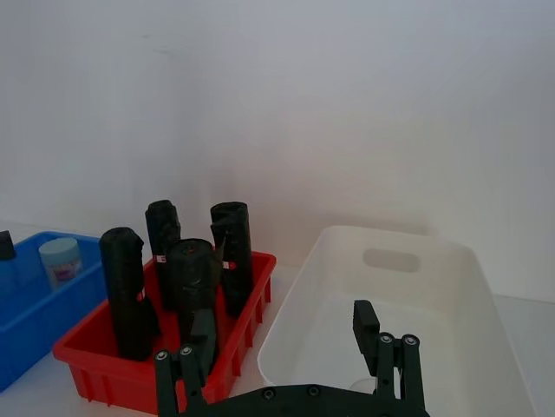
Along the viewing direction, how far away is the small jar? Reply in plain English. Somewhere near 49.1 centimeters.
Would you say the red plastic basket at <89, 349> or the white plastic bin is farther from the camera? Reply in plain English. The white plastic bin.
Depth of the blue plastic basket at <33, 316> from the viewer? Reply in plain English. It's 39.0 centimeters away.
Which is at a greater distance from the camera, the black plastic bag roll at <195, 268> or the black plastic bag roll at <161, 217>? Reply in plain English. The black plastic bag roll at <161, 217>, I'd say.
